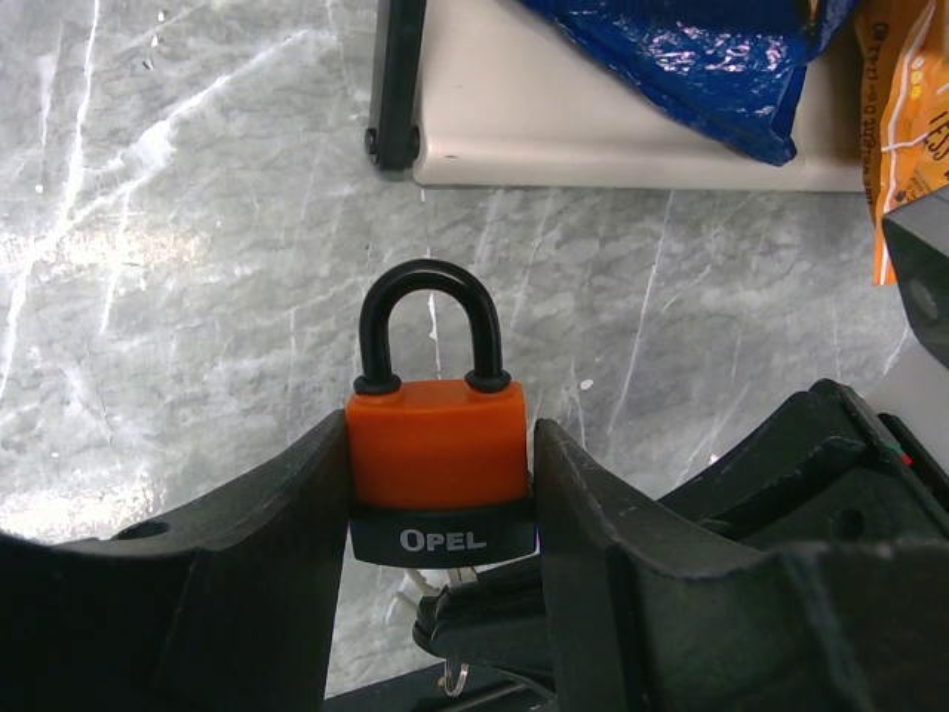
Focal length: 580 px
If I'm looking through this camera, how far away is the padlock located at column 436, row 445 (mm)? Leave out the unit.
130
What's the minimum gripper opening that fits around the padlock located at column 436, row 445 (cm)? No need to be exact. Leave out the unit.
4
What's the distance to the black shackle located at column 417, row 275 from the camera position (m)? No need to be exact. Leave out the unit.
0.13
